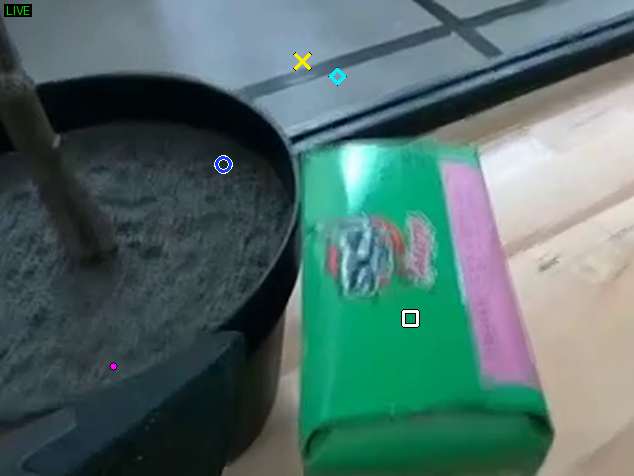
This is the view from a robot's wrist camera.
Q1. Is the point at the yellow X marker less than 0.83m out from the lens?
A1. no

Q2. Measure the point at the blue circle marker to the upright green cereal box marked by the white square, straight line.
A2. around 0.11m

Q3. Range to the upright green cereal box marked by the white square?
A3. around 0.10m

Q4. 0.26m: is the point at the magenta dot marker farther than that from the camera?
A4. no

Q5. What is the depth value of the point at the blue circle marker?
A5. around 0.20m

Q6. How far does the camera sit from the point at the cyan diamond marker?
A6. around 1.93m

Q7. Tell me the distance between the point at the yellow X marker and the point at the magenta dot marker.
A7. around 1.96m

